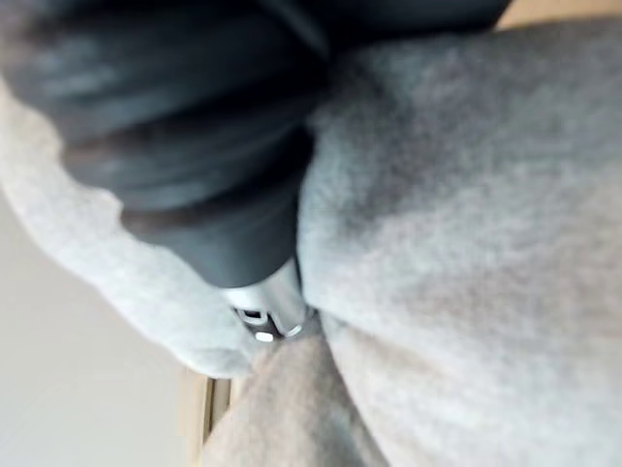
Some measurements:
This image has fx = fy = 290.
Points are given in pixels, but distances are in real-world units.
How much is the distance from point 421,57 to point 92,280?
10.4 centimeters.
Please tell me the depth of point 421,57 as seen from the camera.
6.2 centimeters.
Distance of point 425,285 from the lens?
6.6 centimeters.
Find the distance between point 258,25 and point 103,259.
7.2 centimeters.
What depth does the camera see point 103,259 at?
8.3 centimeters.
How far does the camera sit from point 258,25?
5.3 centimeters.
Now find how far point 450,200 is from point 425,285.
1.9 centimeters.
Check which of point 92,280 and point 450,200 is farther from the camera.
Point 92,280.
